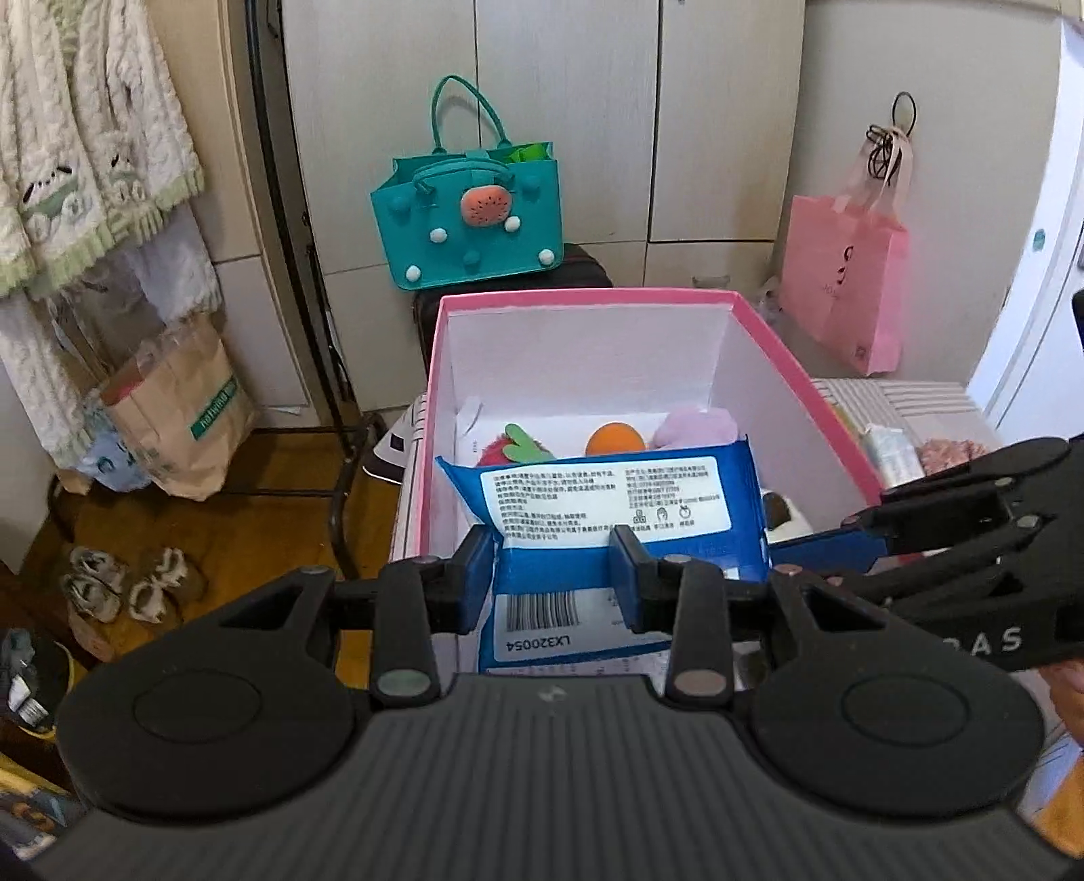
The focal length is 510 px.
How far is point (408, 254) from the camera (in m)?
0.782
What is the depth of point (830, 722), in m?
0.046
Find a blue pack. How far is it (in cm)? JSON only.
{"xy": [694, 503], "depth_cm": 17.7}
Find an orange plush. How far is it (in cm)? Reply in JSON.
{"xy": [611, 438], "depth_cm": 32.1}
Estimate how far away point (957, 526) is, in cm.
13.4
